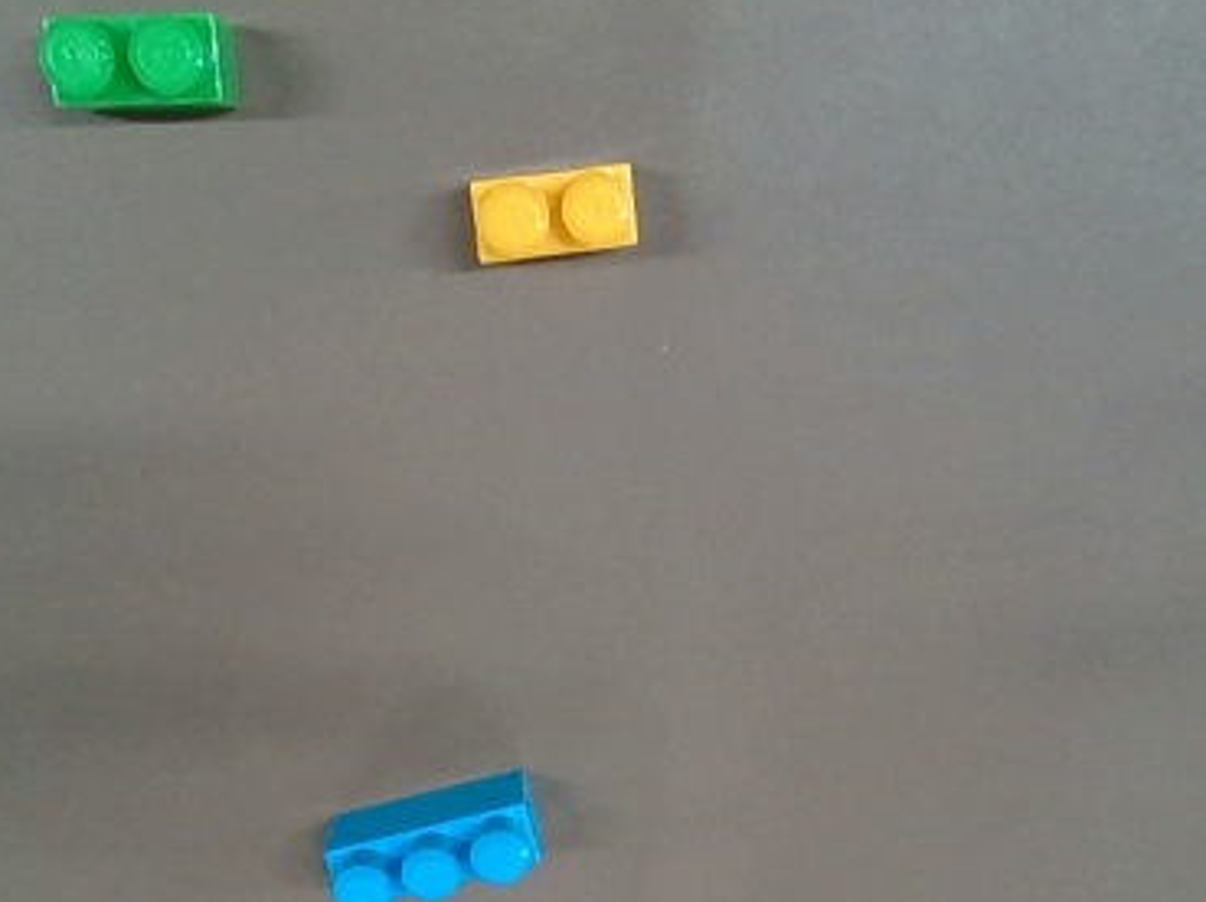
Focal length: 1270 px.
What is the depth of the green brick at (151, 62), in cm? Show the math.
Physical size ≈ 7.0 cm
Opposite edges: (40, 62), (236, 62)
Apparent size = 236 - 40 = 196 px
Distance from the camera = focal length · physical size / apparent size = 1270 · 7.0 / 196 = 45.4 cm
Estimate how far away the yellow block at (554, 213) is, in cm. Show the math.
Physical size ≈ 6.0 cm
Opposite edges: (476, 222), (632, 205)
Apparent size = √((632 - 476)² + (222 - 205)²) = 157 px
Distance from the camera = focal length · physical size / apparent size = 1270 · 6.0 / 157 = 48.5 cm
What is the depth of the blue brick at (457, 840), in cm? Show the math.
Physical size ≈ 9.7 cm
Opposite edges: (331, 872), (537, 820)
Apparent size = √((537 - 331)² + (872 - 820)²) = 212 px
Distance from the camera = focal length · physical size / apparent size = 1270 · 9.7 / 212 = 58.1 cm
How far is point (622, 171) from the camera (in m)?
0.488
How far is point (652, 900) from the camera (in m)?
0.636
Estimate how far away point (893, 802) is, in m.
0.623
